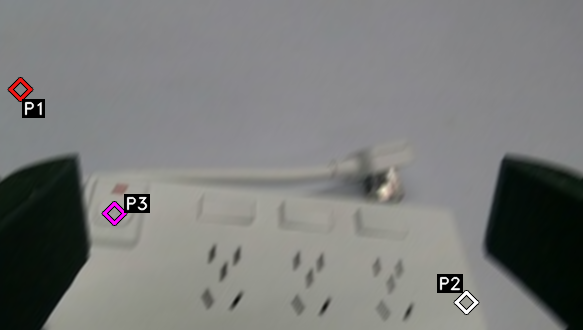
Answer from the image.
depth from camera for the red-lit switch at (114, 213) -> 8.2 inches.
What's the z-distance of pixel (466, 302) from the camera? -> 8.9 inches.
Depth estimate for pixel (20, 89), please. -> 10.7 inches.
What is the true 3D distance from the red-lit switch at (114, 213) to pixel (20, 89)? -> 5.5 inches.
